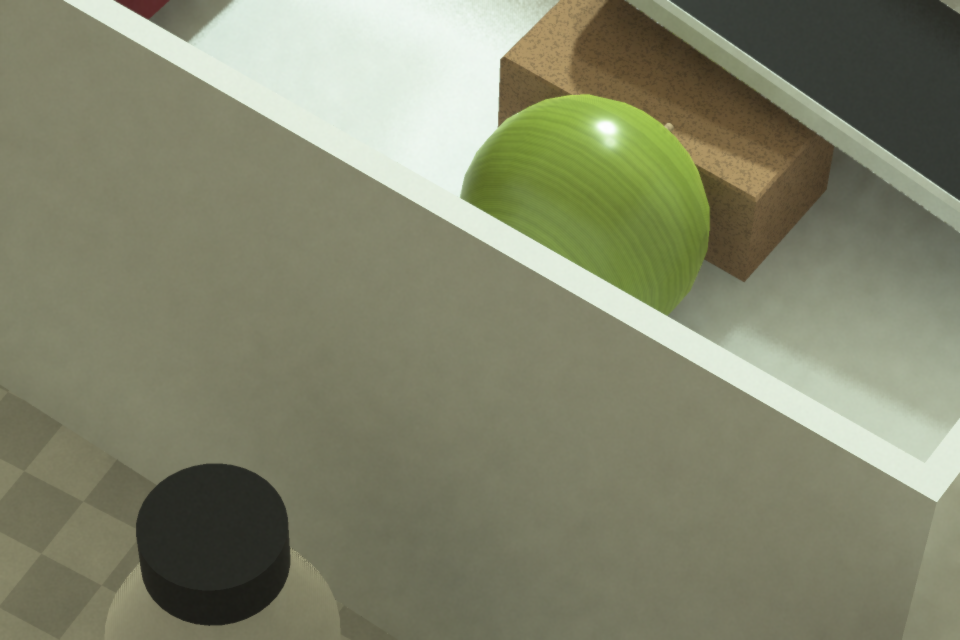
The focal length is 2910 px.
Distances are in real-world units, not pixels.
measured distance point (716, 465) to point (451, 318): 6.4cm
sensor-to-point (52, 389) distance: 73.5cm
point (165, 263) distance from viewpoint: 65.2cm
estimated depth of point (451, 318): 59.2cm
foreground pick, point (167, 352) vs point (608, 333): point (608, 333)
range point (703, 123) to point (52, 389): 18.2cm
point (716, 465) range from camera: 56.8cm
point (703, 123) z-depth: 76.2cm
